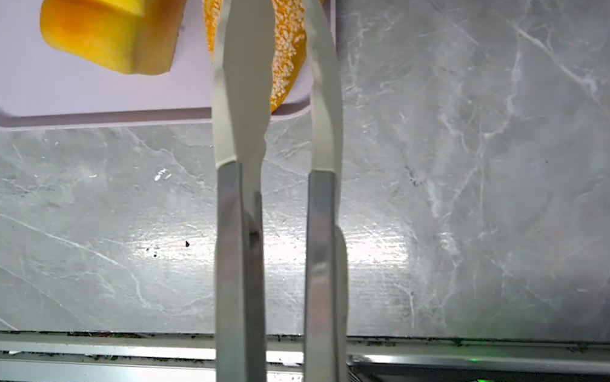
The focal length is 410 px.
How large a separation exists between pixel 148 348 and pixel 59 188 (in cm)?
14.2

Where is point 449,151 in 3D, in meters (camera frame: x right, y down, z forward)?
(0.093, -0.023, 0.273)

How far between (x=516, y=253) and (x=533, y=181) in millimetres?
47

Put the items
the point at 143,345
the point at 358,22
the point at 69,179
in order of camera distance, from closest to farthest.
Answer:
the point at 358,22, the point at 69,179, the point at 143,345

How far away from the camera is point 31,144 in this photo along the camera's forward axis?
30.2 centimetres

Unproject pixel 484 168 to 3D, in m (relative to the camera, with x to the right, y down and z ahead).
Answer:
(0.116, -0.013, 0.273)

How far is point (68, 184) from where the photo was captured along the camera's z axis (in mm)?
306

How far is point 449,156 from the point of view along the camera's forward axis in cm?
27.4

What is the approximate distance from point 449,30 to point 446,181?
0.088m

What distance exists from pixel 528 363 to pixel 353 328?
0.124 meters

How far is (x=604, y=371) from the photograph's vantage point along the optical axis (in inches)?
11.53

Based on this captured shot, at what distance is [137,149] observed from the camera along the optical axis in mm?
294

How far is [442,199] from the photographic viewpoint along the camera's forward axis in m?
0.281

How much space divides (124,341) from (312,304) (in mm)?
315

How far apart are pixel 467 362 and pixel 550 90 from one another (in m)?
0.182

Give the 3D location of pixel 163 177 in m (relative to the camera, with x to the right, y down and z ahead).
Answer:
(-0.105, -0.008, 0.297)

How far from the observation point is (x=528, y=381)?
0.292m

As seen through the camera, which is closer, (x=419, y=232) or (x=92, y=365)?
(x=419, y=232)

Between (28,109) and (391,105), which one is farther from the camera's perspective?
(28,109)

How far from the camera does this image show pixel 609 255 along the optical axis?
27.8 centimetres

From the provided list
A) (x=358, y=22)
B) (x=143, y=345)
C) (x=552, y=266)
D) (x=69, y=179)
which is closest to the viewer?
(x=358, y=22)

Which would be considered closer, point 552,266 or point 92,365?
point 552,266

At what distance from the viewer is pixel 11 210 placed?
31.6 cm
